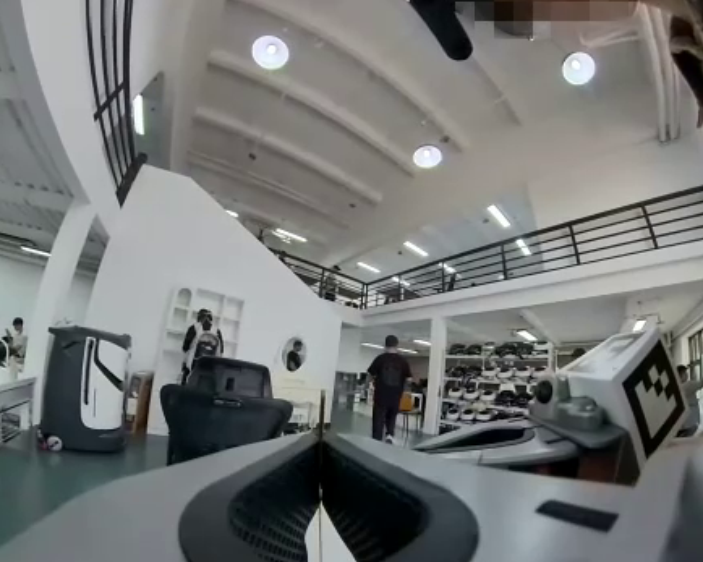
Is it the point at (206, 230) or the point at (386, 125) that's closer to the camera? Return JSON. -> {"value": "point at (206, 230)"}
Please tell me the depth of the point at (162, 245) as seen from the camera. Measure in m. Round it. Return JSON. -> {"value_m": 2.7}
Can you tell how far the point at (332, 178) is from the camera (m)? Round it. Return JSON. -> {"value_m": 6.0}
